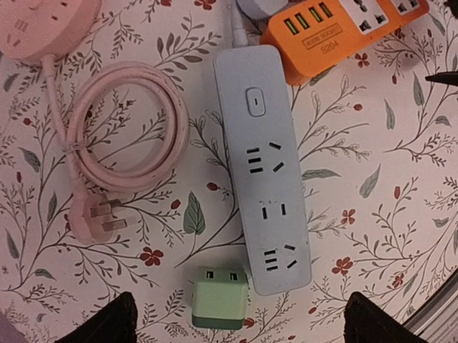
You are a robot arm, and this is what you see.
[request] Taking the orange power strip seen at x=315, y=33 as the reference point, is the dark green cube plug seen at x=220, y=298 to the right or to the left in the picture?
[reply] left
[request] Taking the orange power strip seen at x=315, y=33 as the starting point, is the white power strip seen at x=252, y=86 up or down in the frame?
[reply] down
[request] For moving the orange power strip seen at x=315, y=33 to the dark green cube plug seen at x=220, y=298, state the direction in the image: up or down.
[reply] down
